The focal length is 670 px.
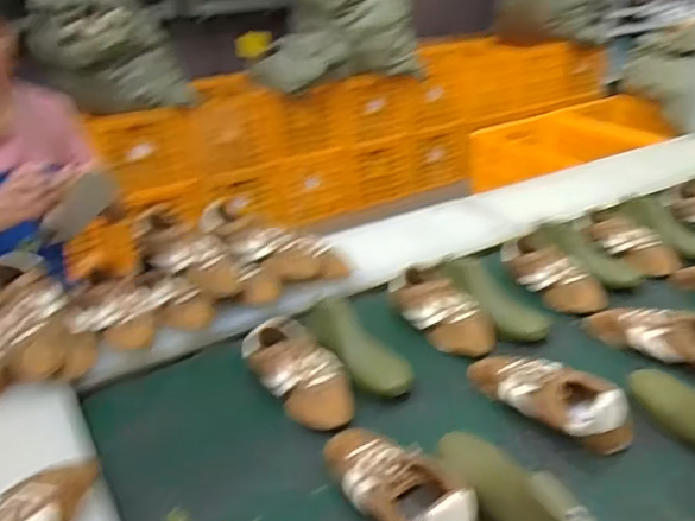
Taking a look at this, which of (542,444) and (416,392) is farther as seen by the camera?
(416,392)

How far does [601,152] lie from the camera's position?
238.1cm

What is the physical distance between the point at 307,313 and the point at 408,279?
0.755ft

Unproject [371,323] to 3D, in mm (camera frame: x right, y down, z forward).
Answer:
(46, 119, 1260)

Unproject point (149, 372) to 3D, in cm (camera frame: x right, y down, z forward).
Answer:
(-34.1, 19.3, 118.2)

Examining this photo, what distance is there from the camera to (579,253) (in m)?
1.371

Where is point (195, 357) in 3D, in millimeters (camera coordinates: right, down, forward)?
(-274, 177, 1235)

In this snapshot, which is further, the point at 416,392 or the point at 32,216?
the point at 32,216

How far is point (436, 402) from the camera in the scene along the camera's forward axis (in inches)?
40.92

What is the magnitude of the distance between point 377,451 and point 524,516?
0.693ft

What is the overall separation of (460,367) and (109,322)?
64.8 centimetres

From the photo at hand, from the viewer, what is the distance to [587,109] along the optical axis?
2.641 m

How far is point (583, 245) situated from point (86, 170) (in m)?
1.019

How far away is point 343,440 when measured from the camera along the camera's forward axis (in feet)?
3.175

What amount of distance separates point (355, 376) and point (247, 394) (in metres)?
0.216

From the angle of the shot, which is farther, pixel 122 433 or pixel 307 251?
pixel 307 251

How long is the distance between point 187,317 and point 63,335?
0.210 m

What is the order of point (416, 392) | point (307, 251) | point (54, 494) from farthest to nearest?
point (307, 251) → point (416, 392) → point (54, 494)

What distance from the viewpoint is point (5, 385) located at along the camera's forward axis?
41.83 inches

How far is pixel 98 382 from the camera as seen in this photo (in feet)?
3.683

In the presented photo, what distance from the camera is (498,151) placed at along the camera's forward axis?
237.3 cm

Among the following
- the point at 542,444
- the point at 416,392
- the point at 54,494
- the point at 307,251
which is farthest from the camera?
the point at 307,251

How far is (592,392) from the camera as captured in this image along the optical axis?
913 millimetres
